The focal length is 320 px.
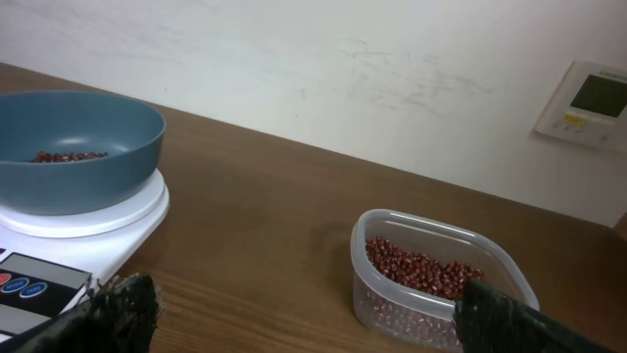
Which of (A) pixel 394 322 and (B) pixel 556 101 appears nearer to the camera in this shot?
(A) pixel 394 322

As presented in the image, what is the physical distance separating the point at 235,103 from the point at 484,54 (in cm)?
44.8

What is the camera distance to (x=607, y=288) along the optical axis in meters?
0.441

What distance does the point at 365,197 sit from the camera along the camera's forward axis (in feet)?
1.668

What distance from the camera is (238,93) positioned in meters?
0.610

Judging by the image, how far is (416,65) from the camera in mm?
543

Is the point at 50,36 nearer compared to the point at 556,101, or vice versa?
the point at 556,101

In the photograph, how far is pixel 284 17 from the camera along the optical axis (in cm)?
53.8

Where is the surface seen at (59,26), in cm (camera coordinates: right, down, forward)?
(-47.9, -28.3, 60.0)

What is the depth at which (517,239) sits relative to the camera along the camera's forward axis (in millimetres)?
500

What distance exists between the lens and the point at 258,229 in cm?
38.1

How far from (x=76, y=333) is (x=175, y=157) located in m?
0.451

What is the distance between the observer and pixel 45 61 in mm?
636

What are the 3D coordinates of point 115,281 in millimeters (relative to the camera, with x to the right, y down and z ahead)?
(-171, 93, 276)

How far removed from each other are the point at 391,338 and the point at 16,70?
2.713 feet

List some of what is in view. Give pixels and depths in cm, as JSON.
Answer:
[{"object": "bowl", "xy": [79, 147], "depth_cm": 36.0}, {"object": "scale", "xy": [98, 212], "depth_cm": 28.8}]

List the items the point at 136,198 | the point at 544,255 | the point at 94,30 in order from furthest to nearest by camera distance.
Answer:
the point at 94,30 > the point at 544,255 > the point at 136,198

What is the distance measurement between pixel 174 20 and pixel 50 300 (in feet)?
1.644
